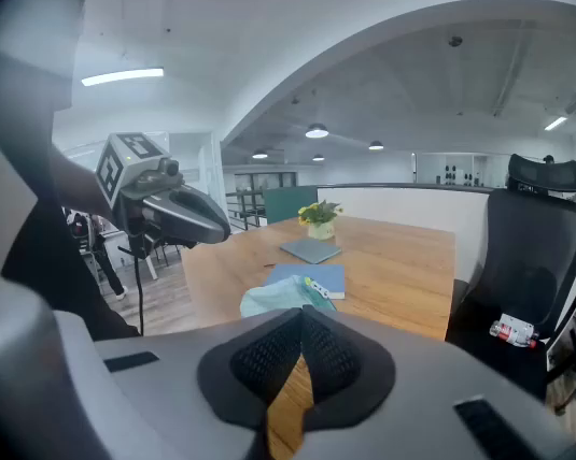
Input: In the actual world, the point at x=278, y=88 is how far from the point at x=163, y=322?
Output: 9.1 feet
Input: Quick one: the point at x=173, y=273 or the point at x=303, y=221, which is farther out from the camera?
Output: The point at x=173, y=273 sits farther back.
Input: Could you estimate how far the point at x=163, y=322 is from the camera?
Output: Somewhere near 4.2 feet.
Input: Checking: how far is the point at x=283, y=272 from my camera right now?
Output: That's 1.6 feet.
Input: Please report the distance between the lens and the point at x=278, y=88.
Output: 5.0 feet.
